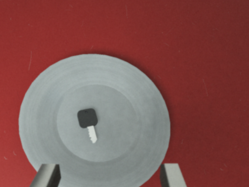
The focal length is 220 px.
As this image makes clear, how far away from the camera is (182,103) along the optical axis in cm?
33.6

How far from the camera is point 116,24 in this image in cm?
37.3

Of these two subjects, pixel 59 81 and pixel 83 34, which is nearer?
pixel 59 81

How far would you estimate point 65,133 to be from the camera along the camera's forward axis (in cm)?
26.4

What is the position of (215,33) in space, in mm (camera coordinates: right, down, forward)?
(181, -119, 433)

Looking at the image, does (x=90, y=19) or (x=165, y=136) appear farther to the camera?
(x=90, y=19)

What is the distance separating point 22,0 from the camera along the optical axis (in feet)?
1.123

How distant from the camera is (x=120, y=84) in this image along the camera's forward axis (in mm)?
312

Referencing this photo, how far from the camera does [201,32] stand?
42.3cm

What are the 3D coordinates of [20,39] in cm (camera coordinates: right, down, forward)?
(-14.7, -7.6, 31.0)

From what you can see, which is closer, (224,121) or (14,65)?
(14,65)

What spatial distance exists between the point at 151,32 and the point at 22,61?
0.217 metres

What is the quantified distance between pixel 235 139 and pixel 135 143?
0.161 m

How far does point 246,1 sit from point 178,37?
0.257 m

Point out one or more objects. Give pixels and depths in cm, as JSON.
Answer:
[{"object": "plate", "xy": [116, 130], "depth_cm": 28.4}, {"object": "key", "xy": [88, 121], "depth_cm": 27.5}]

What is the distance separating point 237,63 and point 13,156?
15.48 inches

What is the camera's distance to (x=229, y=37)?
43.9 cm

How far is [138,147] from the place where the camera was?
0.277m
